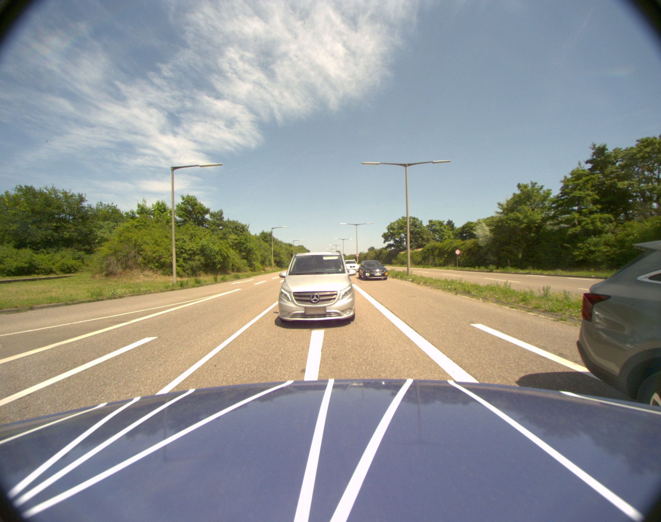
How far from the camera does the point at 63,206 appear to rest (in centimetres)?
3552

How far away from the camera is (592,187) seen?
21193 mm

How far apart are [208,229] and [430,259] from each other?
3709 cm

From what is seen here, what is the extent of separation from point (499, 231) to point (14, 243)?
6285cm

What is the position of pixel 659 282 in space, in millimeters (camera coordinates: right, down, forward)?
(2520, 145, 1787)

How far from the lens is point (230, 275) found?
1113 inches

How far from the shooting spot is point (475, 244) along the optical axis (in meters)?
29.6

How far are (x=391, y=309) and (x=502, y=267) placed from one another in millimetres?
23579

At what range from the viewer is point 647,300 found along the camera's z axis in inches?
73.2

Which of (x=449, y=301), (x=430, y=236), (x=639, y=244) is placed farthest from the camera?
(x=430, y=236)

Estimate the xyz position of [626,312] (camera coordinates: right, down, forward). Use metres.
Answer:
(2.44, 0.40, 1.92)

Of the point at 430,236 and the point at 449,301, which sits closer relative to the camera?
the point at 449,301

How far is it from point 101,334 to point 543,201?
3165cm

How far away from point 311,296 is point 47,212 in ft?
173

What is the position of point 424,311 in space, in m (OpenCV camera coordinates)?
(2.96, 1.52, 7.40)

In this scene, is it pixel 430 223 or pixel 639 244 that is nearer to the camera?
pixel 639 244

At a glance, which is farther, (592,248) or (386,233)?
(386,233)

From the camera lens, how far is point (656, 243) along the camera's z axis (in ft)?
49.2

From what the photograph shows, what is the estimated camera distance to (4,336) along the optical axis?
6.12 meters

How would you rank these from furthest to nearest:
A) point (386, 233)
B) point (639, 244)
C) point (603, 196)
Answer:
1. point (386, 233)
2. point (603, 196)
3. point (639, 244)

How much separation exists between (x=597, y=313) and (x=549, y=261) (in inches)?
1012

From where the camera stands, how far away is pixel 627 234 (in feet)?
55.1

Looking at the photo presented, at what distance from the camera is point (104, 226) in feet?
135
